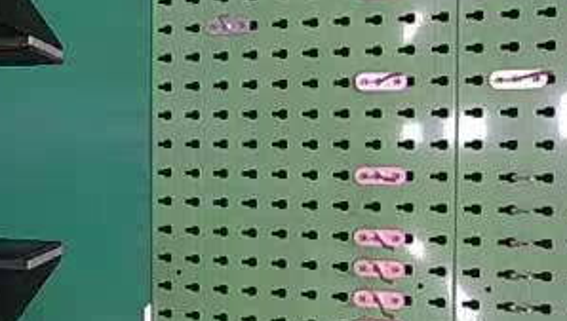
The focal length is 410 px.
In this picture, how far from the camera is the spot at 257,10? I'd estimate 62.3 cm.
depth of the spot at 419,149 Maybe 61.8 cm.
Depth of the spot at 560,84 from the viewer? Somewhere near 60.4 cm.
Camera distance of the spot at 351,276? It's about 63.1 cm away.
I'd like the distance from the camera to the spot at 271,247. 63.3 cm, roughly.
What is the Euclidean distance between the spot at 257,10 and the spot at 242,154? Best guess: 22.3 cm.
